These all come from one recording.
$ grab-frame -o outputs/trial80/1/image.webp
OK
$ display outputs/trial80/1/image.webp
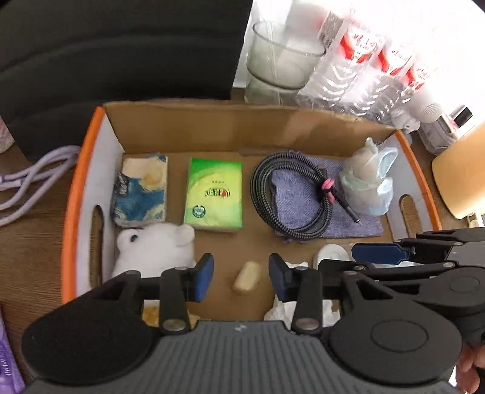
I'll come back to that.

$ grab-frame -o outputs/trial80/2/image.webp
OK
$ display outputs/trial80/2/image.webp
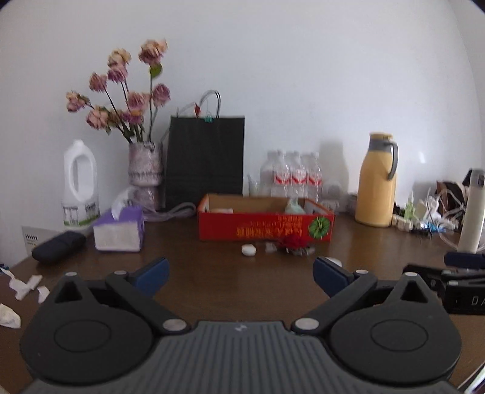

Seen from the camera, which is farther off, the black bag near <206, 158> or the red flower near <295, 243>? the black bag
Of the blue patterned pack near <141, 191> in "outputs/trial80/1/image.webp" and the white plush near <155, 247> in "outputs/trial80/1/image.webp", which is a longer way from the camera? the blue patterned pack
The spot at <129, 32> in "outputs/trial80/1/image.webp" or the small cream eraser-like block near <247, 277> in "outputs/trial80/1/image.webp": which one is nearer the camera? the spot at <129, 32> in "outputs/trial80/1/image.webp"
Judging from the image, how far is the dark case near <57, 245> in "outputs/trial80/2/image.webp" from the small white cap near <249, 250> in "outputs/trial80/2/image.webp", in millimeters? 397 mm
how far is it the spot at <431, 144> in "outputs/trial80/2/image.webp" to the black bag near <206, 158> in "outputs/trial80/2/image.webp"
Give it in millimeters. 1108 mm
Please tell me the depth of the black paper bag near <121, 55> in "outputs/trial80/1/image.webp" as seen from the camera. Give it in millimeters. 125 mm
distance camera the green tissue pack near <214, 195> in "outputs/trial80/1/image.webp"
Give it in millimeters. 190 mm
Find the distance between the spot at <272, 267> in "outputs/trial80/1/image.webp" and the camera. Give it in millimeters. 123 mm
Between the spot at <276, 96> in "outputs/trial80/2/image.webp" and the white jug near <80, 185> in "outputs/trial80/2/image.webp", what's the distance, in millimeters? 713 mm
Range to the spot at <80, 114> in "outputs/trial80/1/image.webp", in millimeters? 162 mm
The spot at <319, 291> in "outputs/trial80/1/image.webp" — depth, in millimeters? 79 mm
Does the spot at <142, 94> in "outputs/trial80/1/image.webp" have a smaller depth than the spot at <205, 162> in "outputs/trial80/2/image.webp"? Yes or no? yes
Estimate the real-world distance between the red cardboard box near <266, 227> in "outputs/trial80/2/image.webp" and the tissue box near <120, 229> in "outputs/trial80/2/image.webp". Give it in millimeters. 315 mm
